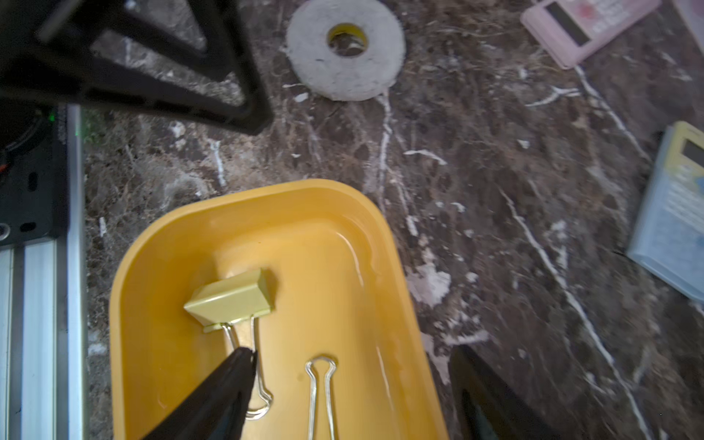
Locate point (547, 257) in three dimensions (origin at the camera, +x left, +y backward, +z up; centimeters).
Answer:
(-18.7, -23.2, -3.2)

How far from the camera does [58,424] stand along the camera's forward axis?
0.573 ft

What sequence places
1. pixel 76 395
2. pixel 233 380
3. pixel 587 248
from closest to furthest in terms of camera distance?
1. pixel 233 380
2. pixel 76 395
3. pixel 587 248

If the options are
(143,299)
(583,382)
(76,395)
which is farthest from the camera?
(583,382)

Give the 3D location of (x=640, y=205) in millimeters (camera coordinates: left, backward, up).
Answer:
(-300, -253, 14)

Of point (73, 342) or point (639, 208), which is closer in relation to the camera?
point (73, 342)

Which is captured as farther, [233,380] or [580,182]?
[580,182]

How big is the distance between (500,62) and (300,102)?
0.23 m

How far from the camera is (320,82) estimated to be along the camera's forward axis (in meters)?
0.24

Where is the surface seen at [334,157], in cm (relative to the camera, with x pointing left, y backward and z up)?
(1.4, -23.6, 5.7)

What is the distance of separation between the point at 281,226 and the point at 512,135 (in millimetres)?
248

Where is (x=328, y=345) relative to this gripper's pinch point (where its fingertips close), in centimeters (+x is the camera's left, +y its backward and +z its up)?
(1.7, -10.2, -4.2)

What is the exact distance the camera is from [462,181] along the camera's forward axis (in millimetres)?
241

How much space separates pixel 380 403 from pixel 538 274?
0.18 m

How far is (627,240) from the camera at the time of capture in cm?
24.3

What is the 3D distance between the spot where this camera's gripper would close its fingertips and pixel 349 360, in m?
0.11

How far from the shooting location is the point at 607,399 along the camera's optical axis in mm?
210

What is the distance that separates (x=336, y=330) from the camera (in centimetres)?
19.9

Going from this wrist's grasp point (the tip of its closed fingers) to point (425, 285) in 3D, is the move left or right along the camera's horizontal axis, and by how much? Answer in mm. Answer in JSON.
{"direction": "right", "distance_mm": 67}

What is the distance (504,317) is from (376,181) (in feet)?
0.52

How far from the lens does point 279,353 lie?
19.3 centimetres

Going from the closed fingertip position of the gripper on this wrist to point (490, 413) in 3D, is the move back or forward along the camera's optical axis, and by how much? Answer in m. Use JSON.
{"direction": "back", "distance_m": 0.025}

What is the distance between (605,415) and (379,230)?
0.25 metres

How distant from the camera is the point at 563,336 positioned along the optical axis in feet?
0.71

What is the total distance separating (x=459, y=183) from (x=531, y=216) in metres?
0.07

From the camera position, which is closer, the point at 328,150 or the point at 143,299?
the point at 143,299

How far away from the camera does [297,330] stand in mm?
197
